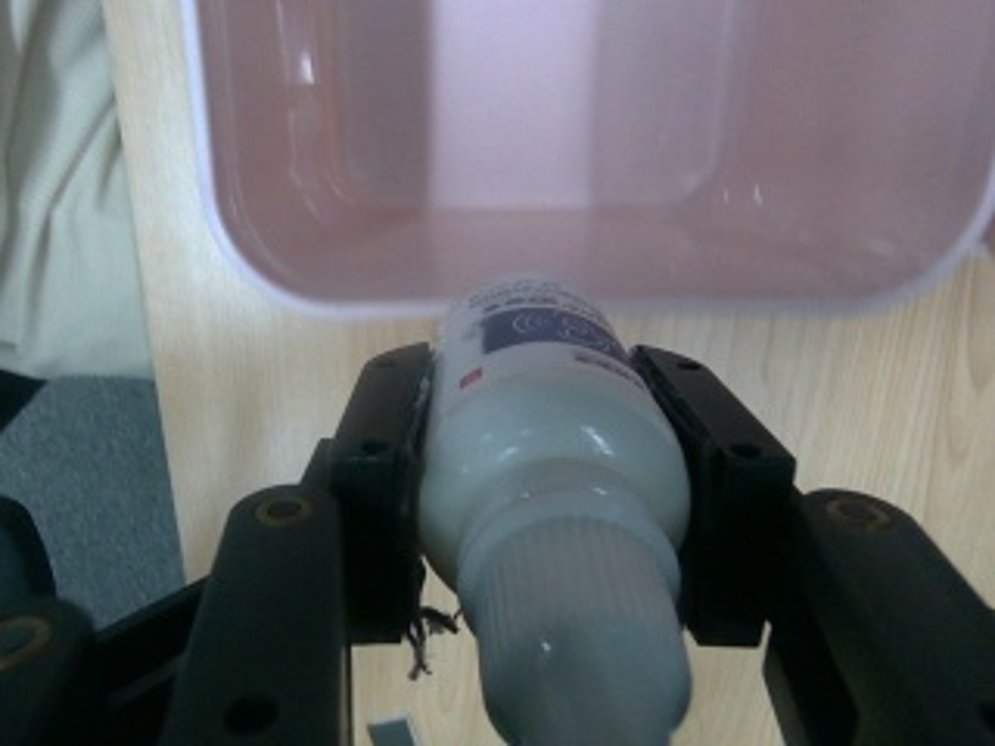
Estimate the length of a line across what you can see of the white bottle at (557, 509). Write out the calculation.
Actual size ≈ 3.0 cm
Endpoints: (421, 509), (685, 509)
Size in the image = 685 - 421 = 264 px
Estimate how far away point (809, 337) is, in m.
0.278
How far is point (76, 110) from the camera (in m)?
0.274
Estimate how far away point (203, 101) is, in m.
0.125
